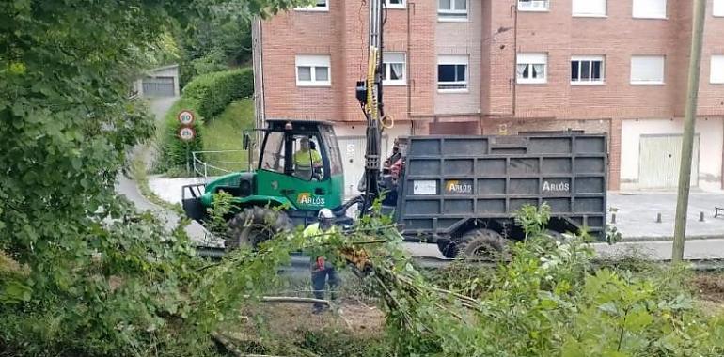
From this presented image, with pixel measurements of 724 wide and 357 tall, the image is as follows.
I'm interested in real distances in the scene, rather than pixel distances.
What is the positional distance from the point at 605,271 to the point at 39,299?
3.70 meters

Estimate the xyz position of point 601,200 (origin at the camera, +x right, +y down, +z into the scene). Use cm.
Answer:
(383, 35, 982)

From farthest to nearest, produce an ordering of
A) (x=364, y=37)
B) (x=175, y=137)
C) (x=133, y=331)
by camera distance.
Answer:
1. (x=175, y=137)
2. (x=364, y=37)
3. (x=133, y=331)

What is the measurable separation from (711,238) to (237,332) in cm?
1256

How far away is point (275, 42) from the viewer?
18.9m

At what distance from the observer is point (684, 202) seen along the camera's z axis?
9086mm

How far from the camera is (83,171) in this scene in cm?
343

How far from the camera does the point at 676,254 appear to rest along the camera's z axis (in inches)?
344

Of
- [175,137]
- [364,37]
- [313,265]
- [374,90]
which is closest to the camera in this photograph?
[313,265]

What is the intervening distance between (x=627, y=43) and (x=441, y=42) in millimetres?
6705

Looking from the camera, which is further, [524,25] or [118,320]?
[524,25]

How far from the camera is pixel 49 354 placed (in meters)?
5.10

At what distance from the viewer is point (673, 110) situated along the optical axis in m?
22.0

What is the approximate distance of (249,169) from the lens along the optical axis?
10977 millimetres

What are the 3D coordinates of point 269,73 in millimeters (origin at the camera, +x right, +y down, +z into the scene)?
(-2868, -3247, 18984)

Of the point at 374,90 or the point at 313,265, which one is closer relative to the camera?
the point at 313,265

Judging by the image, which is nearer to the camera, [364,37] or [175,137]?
[364,37]

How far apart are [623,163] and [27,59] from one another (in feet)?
70.8

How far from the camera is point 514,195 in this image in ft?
31.6

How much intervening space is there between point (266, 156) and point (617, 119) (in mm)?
15616

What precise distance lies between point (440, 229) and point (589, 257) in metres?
5.08

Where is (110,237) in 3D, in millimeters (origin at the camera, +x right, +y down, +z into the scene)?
(-1789, 418, 4359)

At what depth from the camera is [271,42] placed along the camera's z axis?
62.0 feet
